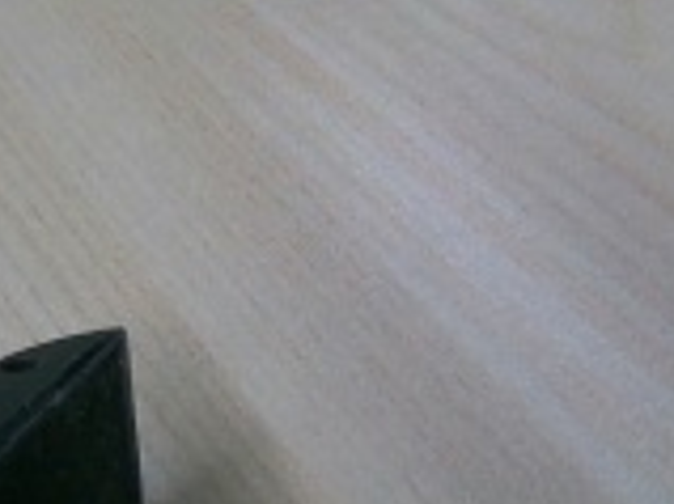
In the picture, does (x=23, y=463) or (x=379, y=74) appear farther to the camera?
(x=379, y=74)

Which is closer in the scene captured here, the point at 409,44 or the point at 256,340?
the point at 256,340

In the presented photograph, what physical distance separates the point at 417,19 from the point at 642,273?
50mm

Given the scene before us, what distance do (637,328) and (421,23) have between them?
0.180 feet

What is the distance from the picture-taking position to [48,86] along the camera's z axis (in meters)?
0.13

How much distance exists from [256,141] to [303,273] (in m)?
0.02

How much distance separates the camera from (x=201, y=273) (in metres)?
0.12

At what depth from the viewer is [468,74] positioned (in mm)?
126

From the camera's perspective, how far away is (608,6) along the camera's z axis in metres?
0.13

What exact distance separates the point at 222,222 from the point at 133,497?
0.04 m

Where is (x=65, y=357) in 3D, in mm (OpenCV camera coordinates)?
(-22, 9, 78)

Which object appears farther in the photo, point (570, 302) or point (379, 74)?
point (379, 74)

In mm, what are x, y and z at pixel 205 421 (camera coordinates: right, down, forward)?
(-14, 19, 106)

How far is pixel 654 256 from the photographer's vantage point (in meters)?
0.11

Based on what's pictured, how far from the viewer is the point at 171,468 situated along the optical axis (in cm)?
10.4

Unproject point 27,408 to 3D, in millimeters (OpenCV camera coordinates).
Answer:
(-23, 12, 72)

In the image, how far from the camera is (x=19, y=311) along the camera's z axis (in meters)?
0.12

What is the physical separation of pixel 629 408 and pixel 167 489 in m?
0.05

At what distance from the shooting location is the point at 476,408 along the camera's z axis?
0.335ft

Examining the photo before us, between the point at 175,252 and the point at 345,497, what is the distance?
3.8 cm

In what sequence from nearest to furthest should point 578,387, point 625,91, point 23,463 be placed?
point 23,463 → point 578,387 → point 625,91

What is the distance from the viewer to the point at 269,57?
132mm

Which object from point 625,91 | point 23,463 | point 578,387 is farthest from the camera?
point 625,91
